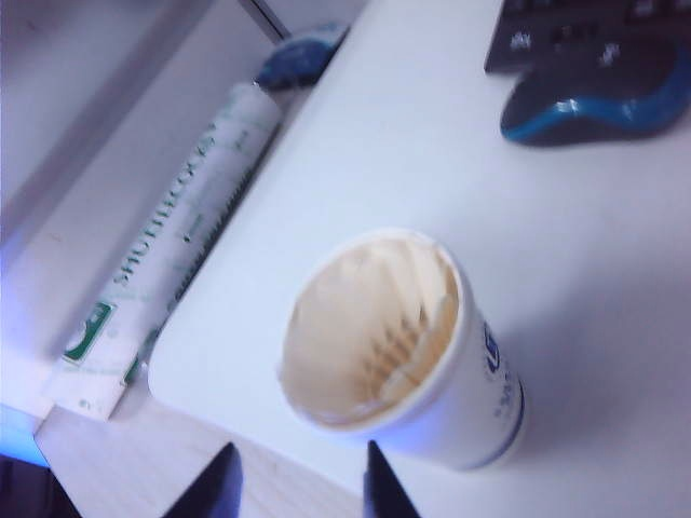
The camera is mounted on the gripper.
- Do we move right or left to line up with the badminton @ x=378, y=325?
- Right.
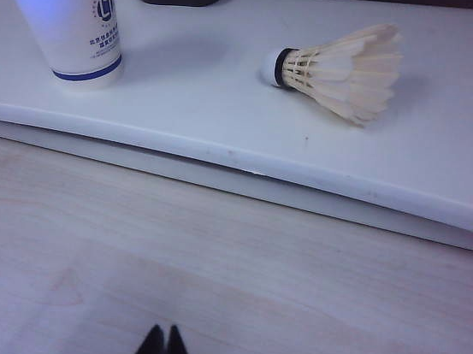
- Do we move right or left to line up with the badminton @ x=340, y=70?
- Right.
